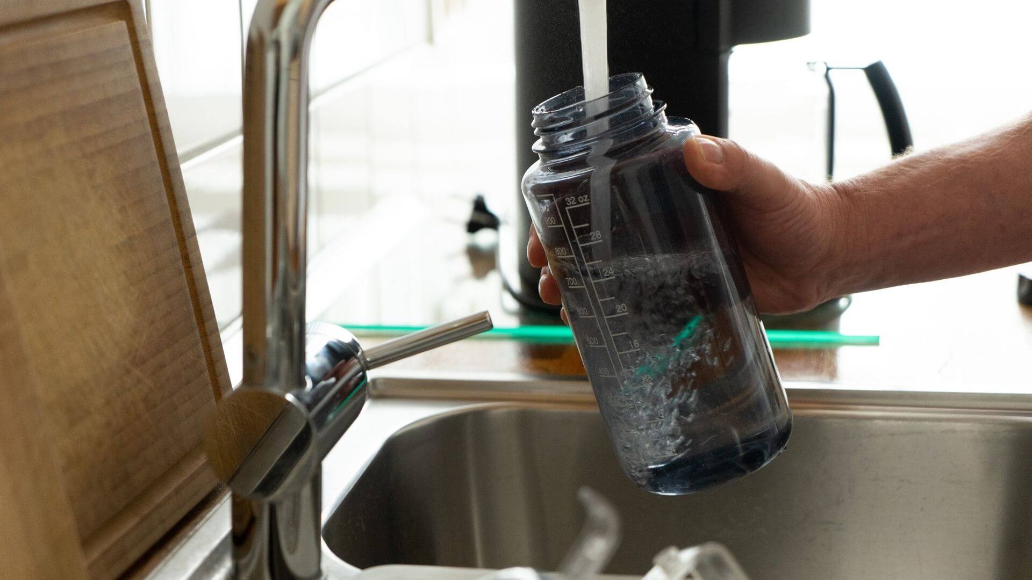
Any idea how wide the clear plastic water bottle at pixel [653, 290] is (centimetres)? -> Approximately 8.4 centimetres
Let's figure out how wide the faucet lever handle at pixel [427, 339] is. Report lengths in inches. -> Approximately 0.4 inches
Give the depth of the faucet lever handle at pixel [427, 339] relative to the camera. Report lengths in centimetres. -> Approximately 73.7 centimetres
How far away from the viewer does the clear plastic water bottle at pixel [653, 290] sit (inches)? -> Approximately 27.9 inches
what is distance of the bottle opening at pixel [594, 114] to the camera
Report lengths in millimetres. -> Approximately 707 millimetres
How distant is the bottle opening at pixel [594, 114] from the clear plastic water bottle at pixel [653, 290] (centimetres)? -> Approximately 8.5 centimetres
